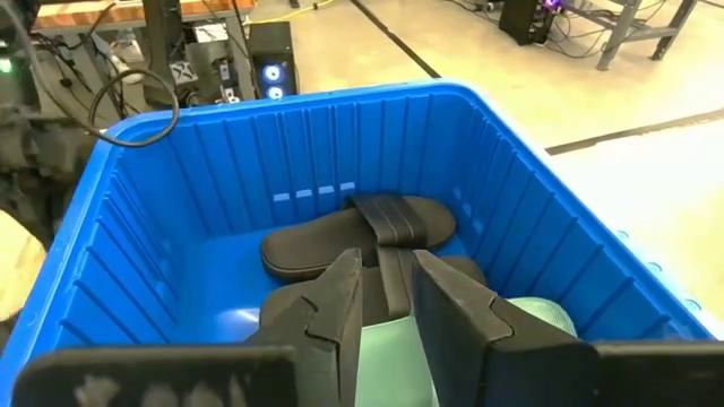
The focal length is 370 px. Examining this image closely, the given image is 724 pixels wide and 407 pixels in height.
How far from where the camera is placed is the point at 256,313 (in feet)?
1.479

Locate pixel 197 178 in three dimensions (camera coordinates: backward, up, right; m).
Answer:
(-0.468, 0.030, -0.207)

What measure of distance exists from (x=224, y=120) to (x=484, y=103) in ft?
1.007

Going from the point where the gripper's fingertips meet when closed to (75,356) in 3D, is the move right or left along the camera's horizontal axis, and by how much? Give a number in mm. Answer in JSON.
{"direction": "left", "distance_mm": 38}

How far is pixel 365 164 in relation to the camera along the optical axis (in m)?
0.521

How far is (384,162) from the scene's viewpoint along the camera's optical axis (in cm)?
52.4

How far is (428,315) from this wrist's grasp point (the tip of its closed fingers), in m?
0.022

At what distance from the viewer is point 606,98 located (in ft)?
8.597

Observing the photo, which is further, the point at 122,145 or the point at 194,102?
the point at 194,102

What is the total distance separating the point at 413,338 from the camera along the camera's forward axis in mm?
339

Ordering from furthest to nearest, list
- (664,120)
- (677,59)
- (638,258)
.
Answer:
(677,59) > (664,120) > (638,258)

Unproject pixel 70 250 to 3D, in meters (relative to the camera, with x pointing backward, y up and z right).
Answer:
(-0.279, -0.038, -0.221)

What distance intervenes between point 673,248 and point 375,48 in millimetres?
2560

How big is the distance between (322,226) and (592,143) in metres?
2.307

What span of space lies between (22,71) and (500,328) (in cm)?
50.7

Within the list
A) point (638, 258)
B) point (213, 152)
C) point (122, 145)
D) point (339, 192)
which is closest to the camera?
point (638, 258)

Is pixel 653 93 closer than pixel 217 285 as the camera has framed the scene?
No

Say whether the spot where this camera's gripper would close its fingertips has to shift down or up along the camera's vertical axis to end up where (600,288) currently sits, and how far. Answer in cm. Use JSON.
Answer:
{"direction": "down", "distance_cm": 5.4}

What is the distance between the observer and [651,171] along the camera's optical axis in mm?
2050

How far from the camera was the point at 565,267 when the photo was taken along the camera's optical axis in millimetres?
337

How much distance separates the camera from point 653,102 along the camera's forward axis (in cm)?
258.0

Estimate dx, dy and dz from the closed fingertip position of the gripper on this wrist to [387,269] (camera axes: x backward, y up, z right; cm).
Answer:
(-30.5, -5.8, 2.0)

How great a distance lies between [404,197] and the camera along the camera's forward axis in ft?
1.790

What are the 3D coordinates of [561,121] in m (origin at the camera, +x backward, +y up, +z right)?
(-2.413, 0.524, 1.321)

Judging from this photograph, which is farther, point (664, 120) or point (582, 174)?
point (664, 120)

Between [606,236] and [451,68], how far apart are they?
293.1 cm

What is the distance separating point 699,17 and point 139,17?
5006 millimetres
